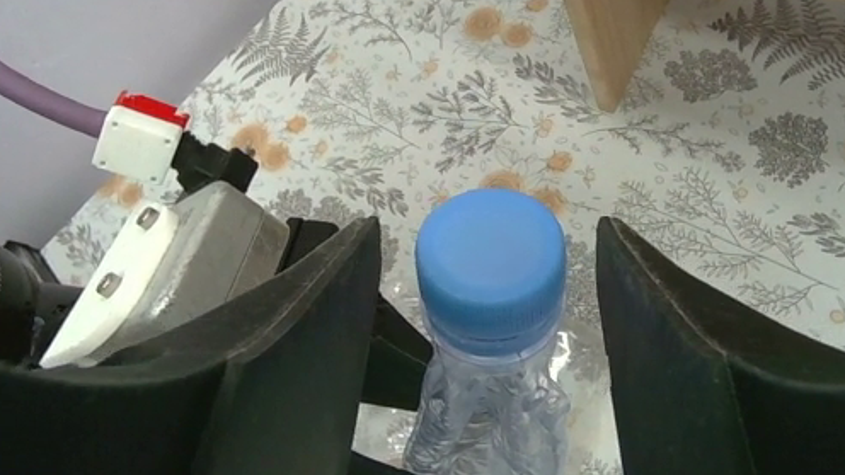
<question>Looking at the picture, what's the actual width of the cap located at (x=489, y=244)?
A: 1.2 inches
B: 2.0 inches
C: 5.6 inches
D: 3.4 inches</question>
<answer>A</answer>
